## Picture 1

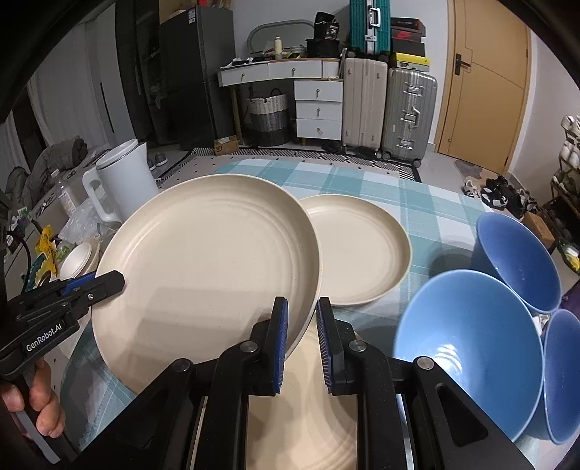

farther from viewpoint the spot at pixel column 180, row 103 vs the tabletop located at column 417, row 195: The spot at pixel column 180, row 103.
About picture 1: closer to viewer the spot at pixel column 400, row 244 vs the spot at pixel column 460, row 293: The spot at pixel column 460, row 293.
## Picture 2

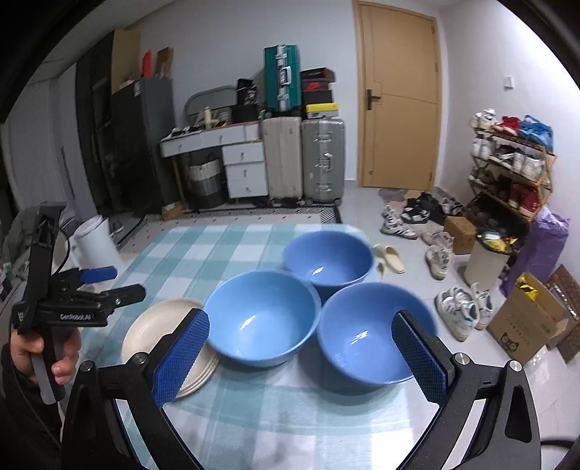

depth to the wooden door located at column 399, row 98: 1.91 meters.
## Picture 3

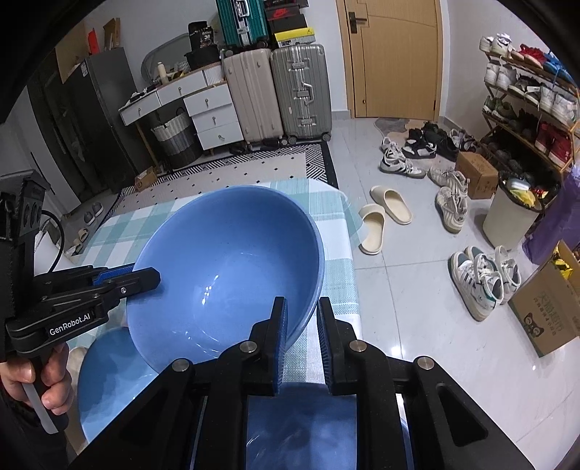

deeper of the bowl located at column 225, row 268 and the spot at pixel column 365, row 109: The spot at pixel column 365, row 109.
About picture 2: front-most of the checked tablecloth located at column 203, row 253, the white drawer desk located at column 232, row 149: The checked tablecloth.
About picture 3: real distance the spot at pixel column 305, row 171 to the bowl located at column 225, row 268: 1.27 meters.
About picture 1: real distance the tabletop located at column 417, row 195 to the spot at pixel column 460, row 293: 0.30 meters.
